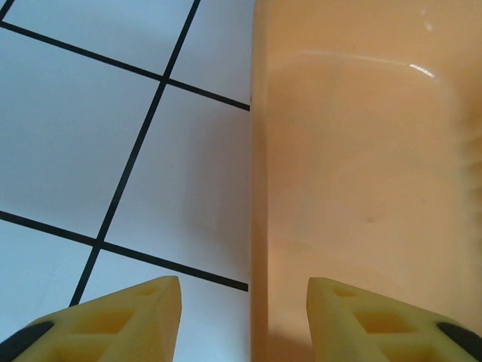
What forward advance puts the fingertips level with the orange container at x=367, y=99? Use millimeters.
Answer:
128 millimeters.
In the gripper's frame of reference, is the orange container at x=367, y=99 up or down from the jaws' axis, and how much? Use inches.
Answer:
1.4 inches up.
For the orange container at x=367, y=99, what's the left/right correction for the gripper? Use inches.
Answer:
3.2 inches to the right.
